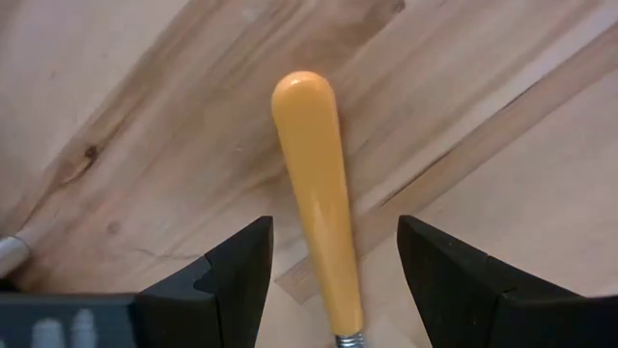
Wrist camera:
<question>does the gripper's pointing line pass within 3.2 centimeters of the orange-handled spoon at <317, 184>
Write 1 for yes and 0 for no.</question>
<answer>1</answer>
